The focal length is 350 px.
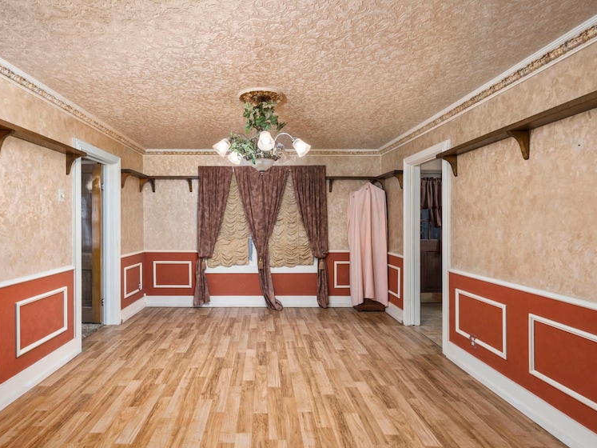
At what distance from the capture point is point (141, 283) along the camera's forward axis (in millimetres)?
5494

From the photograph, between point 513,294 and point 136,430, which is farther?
point 513,294

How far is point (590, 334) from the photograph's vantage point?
232 cm

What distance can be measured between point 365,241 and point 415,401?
2.98m

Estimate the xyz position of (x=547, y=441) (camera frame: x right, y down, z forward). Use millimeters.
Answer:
(1607, 1415, 2461)

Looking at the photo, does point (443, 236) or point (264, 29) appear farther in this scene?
point (443, 236)

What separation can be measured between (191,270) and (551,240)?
479 centimetres

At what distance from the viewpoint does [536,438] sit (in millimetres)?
2478

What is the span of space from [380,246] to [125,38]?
452 cm

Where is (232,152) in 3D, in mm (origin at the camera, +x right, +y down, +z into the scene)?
(-659, -696, 3324)

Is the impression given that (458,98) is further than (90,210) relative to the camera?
No

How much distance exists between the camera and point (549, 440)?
8.10 ft

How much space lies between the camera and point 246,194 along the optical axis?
574 cm

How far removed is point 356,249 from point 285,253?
45.4 inches

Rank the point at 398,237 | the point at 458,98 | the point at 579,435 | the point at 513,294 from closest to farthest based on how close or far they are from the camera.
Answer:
the point at 579,435 < the point at 513,294 < the point at 458,98 < the point at 398,237

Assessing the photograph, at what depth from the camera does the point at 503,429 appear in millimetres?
2570

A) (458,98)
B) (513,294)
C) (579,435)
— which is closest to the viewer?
(579,435)

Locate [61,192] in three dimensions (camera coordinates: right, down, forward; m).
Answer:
(-2.39, -0.32, 3.28)

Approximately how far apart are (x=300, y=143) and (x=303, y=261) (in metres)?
3.04

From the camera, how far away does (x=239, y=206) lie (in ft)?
19.0

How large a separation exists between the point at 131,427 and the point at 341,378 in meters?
1.82

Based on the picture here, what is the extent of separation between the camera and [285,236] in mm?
5890

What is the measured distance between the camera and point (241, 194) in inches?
225
